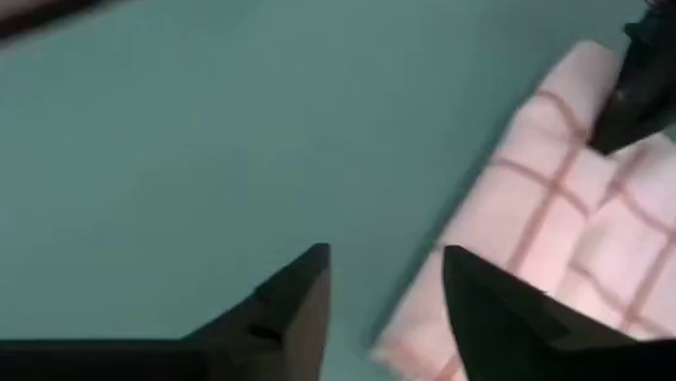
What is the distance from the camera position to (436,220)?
0.933 feet

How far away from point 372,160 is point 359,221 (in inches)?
1.81

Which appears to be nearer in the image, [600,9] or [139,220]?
[139,220]

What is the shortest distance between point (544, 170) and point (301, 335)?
0.264 metres

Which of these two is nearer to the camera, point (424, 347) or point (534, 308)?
point (534, 308)

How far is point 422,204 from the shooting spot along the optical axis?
28.6 centimetres

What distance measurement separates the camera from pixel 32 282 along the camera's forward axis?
0.233 meters

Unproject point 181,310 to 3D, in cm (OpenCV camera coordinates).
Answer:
(-9.6, 7.3, 24.3)

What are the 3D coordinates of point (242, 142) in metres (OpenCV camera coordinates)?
(-0.065, -0.033, 0.273)

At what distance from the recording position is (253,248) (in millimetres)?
258

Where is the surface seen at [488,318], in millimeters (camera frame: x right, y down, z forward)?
(29, 24, 74)

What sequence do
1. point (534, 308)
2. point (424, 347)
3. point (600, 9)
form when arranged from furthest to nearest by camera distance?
1. point (600, 9)
2. point (424, 347)
3. point (534, 308)

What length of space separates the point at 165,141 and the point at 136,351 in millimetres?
252

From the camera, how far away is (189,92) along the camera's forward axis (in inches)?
10.86

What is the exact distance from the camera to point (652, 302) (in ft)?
0.889

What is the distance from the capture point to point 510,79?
0.331 meters

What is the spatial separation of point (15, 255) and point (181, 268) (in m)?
0.094

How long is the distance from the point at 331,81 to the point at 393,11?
0.288 feet

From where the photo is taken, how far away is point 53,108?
10.17 inches

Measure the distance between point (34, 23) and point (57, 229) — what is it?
14.0 cm

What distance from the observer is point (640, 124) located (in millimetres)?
259

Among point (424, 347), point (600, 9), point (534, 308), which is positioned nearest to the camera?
point (534, 308)

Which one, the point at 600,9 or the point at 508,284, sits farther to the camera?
the point at 600,9
